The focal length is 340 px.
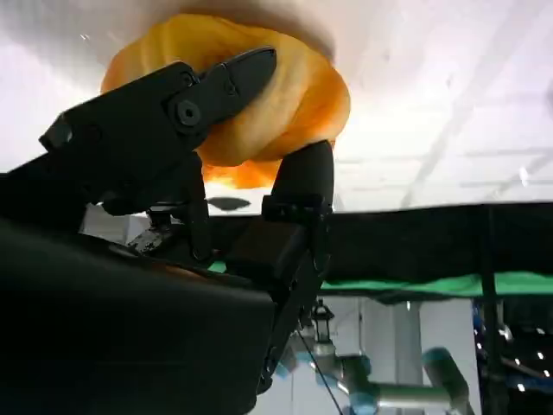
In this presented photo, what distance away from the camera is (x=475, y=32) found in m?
0.144

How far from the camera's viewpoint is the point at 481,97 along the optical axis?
193 millimetres

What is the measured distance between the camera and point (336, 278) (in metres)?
0.778

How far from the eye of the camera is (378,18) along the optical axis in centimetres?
13.9

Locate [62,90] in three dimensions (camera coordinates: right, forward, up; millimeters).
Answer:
(-124, 195, 70)

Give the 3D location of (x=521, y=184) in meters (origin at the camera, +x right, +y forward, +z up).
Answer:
(0.250, 0.343, 0.027)

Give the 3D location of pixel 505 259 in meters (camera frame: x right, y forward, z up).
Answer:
(0.468, 0.685, -0.101)

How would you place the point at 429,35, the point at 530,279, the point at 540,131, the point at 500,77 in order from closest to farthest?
the point at 429,35, the point at 500,77, the point at 540,131, the point at 530,279

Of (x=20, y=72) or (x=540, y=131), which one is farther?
(x=540, y=131)

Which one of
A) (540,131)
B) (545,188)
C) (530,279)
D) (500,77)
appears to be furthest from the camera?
(530,279)

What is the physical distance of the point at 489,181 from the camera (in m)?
0.337

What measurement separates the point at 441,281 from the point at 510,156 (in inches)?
20.05

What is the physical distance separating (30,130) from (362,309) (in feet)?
4.985

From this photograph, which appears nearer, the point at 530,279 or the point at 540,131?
the point at 540,131

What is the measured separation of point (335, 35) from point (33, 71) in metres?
0.158

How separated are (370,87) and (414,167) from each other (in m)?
0.141

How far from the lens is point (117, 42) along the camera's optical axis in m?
0.156

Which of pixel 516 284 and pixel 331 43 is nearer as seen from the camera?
pixel 331 43

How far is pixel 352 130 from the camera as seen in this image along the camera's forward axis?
0.240 m

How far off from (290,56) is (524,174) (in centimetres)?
29.5

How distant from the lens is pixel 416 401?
1.130 m

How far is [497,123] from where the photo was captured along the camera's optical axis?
22.2cm

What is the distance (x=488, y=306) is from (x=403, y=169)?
0.528 meters
